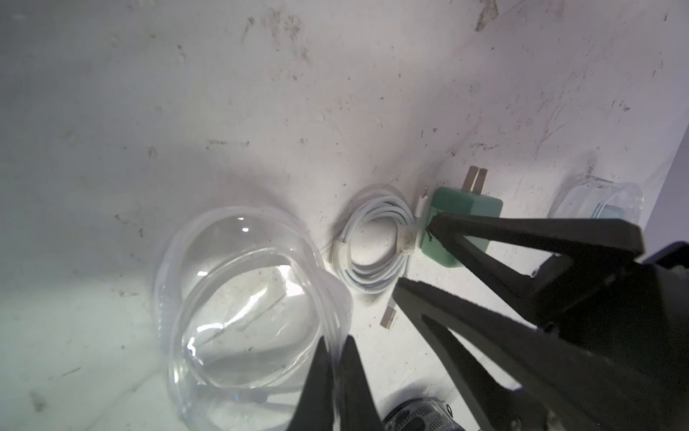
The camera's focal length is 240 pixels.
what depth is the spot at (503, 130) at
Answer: 182 mm
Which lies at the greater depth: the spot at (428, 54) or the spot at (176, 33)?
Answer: the spot at (428, 54)
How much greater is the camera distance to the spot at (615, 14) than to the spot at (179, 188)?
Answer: 114 mm
